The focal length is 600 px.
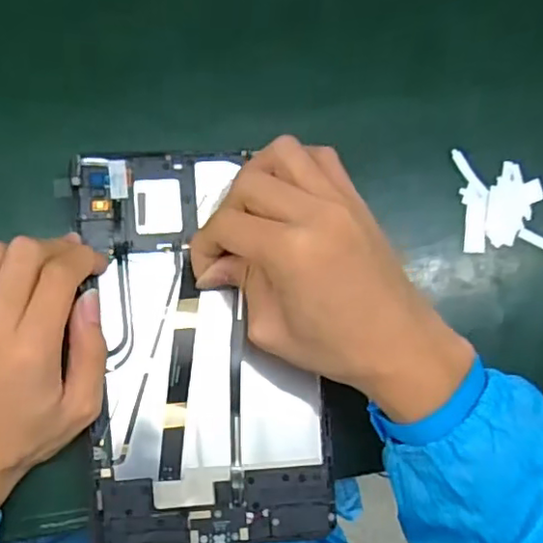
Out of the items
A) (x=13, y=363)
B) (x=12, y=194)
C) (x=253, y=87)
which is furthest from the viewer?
(x=253, y=87)

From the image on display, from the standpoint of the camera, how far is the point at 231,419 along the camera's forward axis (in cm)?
36.8

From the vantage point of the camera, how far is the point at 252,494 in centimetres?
35.9

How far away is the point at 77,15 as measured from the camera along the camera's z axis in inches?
16.40

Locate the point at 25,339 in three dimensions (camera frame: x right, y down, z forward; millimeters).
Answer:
(-126, 34, 294)

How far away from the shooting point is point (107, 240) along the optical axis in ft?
1.204

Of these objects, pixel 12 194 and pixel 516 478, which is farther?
pixel 12 194

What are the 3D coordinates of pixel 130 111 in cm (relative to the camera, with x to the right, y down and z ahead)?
(-9.7, -10.4, 42.8)

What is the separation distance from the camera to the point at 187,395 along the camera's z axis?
0.364 m

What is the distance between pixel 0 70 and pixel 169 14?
0.383 feet

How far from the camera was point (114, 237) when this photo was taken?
369 mm

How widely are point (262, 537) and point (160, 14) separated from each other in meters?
0.346

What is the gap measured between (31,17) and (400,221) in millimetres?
273

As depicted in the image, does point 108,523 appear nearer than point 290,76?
Yes

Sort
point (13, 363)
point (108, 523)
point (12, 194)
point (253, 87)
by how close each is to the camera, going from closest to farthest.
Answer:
point (13, 363) → point (108, 523) → point (12, 194) → point (253, 87)

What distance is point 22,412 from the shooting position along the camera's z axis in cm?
29.5

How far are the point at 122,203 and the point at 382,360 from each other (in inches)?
7.05

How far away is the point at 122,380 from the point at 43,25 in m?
0.232

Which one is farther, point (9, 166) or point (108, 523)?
point (9, 166)

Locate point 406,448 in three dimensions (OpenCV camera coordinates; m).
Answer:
(0.076, 0.102, 0.347)

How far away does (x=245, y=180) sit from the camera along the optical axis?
1.138 ft

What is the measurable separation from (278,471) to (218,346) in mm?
87

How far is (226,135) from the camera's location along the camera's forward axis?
0.439m
